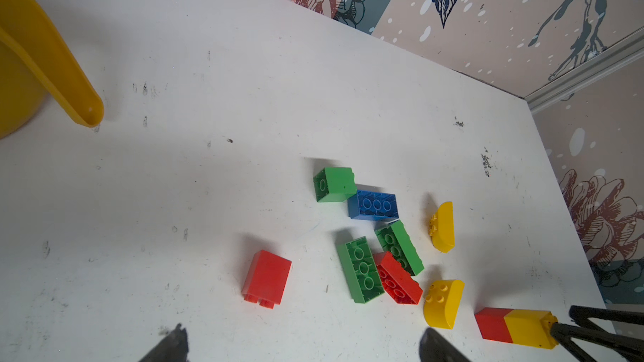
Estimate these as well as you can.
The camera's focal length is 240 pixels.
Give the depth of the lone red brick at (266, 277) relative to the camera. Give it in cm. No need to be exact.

22 centimeters

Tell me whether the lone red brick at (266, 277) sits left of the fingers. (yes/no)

yes

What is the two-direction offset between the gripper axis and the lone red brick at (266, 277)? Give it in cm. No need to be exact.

left 3 centimeters, down 6 centimeters

